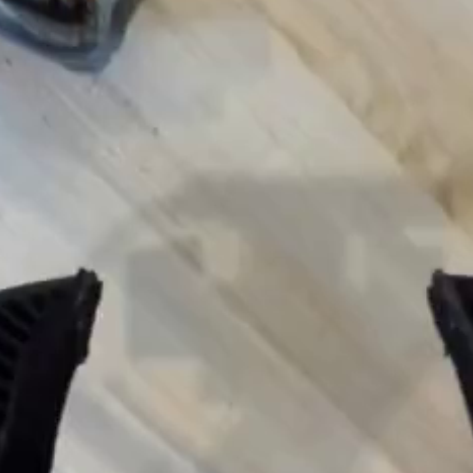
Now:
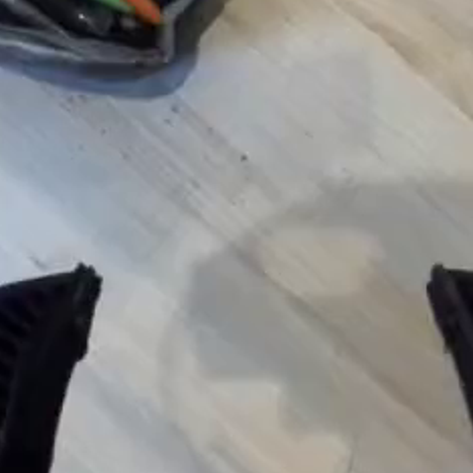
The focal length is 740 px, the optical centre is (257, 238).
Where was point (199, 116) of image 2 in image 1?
[117, 88]
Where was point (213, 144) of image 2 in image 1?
[129, 116]
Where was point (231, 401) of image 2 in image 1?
[129, 349]
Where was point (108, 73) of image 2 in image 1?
[40, 41]
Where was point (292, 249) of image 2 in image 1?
[194, 216]
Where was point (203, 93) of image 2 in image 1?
[123, 69]
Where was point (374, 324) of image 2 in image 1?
[261, 286]
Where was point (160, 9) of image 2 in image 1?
out of view
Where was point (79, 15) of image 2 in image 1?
out of view
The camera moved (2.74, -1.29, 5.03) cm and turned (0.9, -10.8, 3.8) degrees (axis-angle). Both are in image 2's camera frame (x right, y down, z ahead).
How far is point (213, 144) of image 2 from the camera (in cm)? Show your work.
Same point in image 1: (129, 116)
Lens distortion: small
Without the rotation = (129, 116) rotated by (-0.9, 10.8, -3.8) degrees = (263, 134)
Shift in x = 263 - 213 = 50 px
Pixels from centre = 263 - 257 = 6 px
Depth = (focal length * move right - pixels from centre * move ahead) / shift = (740 * 2.74 - 6 * 5.03) / 50 = (2027.6 - 30.18) / 50 = 1997.42 / 50 = 39.9 cm
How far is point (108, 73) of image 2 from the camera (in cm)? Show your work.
Same point in image 1: (40, 41)
Lens distortion: small
Without the rotation = (40, 41) rotated by (-0.9, 10.8, -3.8) degrees = (174, 70)
Shift in x = 174 - 108 = 66 px
Pixels from centre = 174 - 257 = -83 px
Depth = (focal length * move right - pixels from centre * move ahead) / shift = (740 * 2.74 - (-83) * 5.03) / 66 = (2027.6 - (-417.49)) / 66 = 2445.09 / 66 = 37.0 cm
